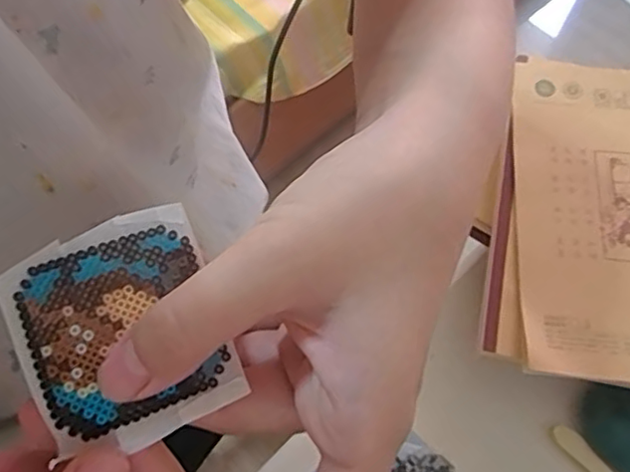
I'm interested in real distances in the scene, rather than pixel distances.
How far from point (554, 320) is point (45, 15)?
1.232 feet

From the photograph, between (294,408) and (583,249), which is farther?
(583,249)

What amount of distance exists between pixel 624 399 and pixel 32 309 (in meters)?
0.434

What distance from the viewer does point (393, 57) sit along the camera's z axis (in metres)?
0.186

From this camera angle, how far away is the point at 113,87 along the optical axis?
0.699 ft

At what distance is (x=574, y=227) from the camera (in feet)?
1.505

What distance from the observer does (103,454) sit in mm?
158

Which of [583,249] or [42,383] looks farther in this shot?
[583,249]

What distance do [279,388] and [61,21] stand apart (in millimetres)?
130

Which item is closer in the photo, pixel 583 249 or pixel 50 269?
pixel 50 269

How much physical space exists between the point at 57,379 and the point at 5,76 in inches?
3.36

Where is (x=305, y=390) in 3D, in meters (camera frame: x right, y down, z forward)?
(-0.003, 0.041, 0.160)

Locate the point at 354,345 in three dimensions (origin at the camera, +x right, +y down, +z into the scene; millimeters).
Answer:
(10, 27, 148)

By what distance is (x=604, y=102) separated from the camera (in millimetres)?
499

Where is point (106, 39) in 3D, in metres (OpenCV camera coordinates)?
(-0.069, -0.065, 0.196)

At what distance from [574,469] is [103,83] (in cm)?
43.3

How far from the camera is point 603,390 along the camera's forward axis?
1.493 feet

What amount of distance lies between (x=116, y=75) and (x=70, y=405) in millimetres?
113

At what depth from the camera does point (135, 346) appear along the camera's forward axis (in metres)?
0.152

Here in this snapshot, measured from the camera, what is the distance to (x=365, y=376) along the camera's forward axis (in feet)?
0.481

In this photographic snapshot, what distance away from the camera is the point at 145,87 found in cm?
22.4
